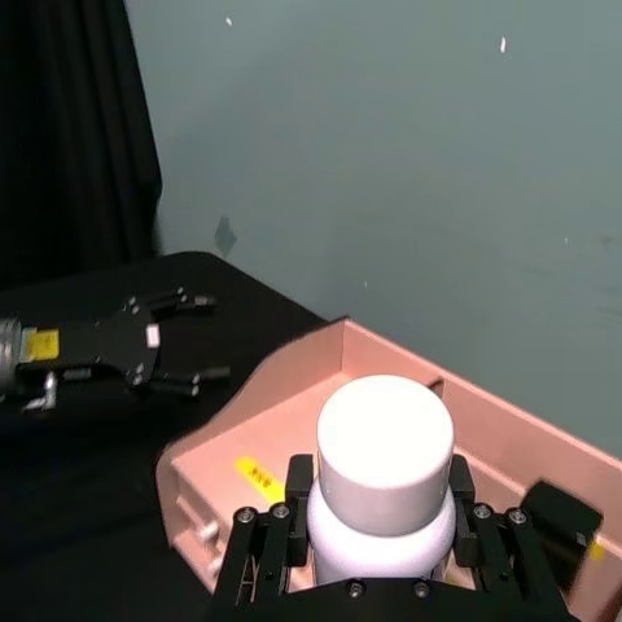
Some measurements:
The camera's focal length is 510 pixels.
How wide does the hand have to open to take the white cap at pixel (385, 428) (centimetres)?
Around 3.1 cm, I'd say.

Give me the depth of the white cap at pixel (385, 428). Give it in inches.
Close to 4.9 in.

